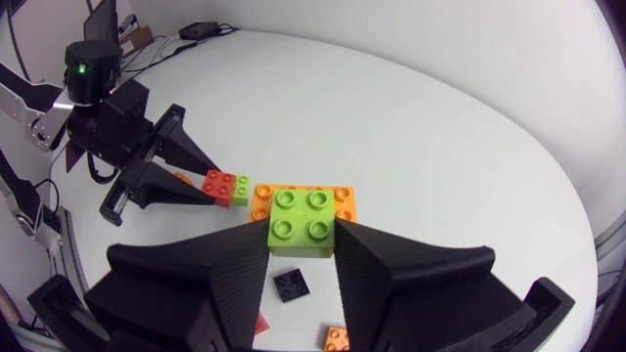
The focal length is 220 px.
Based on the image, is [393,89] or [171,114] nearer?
[171,114]

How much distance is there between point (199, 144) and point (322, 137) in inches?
8.98

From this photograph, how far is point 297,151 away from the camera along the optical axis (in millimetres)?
357

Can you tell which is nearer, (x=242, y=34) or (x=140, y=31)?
(x=242, y=34)

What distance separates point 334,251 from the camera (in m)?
0.103

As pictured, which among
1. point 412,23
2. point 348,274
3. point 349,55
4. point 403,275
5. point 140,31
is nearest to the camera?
point 403,275

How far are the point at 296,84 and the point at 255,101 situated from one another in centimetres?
10.3

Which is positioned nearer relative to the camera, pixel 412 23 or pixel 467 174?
pixel 467 174

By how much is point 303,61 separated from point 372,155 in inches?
14.24

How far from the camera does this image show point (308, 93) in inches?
18.00

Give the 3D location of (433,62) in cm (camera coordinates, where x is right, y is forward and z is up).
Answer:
(34.9, 48.3, 27.7)

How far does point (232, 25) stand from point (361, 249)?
3.620 ft

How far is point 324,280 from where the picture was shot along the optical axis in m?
0.233

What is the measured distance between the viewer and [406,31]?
47.2 centimetres

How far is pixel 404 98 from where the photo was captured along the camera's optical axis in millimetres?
436

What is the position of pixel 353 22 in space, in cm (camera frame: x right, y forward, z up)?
(14.4, 55.1, 41.8)

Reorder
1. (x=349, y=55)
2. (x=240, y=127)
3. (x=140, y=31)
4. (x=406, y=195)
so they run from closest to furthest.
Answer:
(x=406, y=195)
(x=240, y=127)
(x=349, y=55)
(x=140, y=31)

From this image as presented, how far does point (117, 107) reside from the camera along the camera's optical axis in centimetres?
12.9

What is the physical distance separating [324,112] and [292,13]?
0.490m

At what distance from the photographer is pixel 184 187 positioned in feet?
0.619

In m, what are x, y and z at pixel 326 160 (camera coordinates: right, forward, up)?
(0.033, 0.342, 0.006)

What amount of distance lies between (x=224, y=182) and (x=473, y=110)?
0.549m

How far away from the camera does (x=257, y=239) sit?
82 mm
